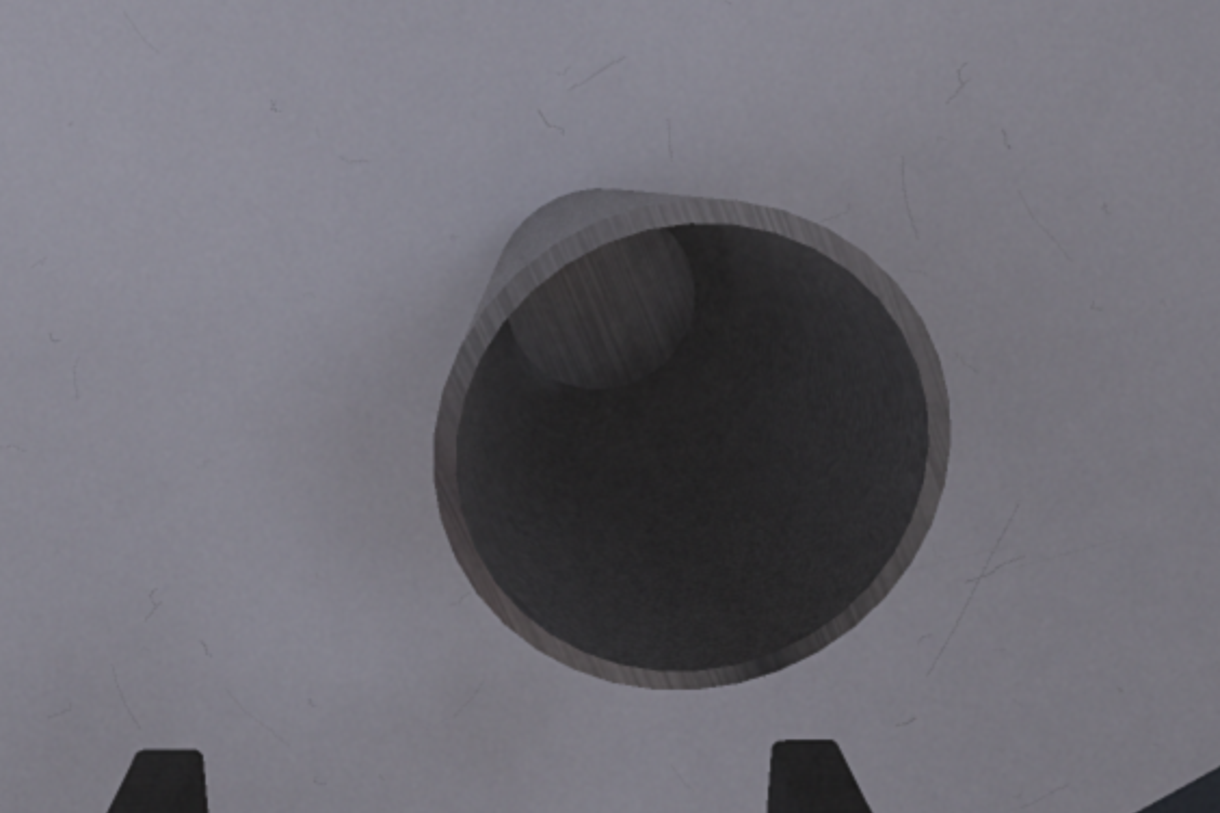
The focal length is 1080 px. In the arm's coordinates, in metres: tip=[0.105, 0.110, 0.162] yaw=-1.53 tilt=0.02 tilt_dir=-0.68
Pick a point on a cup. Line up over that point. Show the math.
Cup: pixel (688, 437)
Going straight down, the gripper lands at: (479, 496)
Gap right in the image ≈ 0.042 m
Gap up in the image ≈ 0.028 m
Image right, in the arm's axes = (cos(yaw), sin(yaw)) = (cos(-1.53), sin(-1.53)) = (0.041, -0.999)
Image up, in the arm's axes = (-sin(yaw), cos(yaw)) = (0.999, 0.041)
Move = gap right × image right + gap up × image up = 0.042 × (0.041, -0.999) + 0.028 × (0.999, 0.041) = (0.030, -0.041) m
Goal = tip + move = (0.105, 0.110) + (0.030, -0.041) = (0.135, 0.069) m
Distance to move = √(0.030² + (-0.041)²) = 0.051 m
Lined up before the move (within 0.02 m)? 0.051 ≥ 0.02, so no
